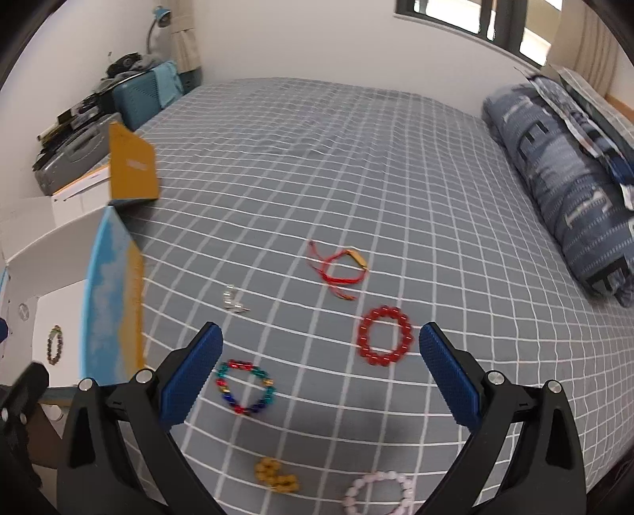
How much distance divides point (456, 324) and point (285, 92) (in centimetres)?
99.6

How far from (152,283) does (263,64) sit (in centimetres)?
112.4

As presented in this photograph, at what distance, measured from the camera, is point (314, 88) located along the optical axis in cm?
84.3

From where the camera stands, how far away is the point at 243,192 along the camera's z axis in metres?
0.444

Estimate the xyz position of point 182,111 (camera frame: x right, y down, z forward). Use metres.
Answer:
(-0.599, -0.623, 0.766)

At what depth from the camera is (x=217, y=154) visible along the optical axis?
0.553 m

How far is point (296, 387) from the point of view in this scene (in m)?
0.232

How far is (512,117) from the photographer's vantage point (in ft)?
1.839

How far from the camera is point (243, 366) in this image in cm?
24.0

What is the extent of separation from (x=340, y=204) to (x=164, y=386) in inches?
16.12

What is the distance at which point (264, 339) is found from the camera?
26.3 cm

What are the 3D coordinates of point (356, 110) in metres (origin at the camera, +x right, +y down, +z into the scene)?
(0.114, -0.531, 0.759)

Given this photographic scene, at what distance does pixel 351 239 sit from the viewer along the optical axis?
1.238ft

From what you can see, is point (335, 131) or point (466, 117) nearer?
point (335, 131)

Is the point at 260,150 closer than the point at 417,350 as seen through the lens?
No

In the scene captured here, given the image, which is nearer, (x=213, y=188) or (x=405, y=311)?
(x=405, y=311)

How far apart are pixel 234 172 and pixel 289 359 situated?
0.418 m

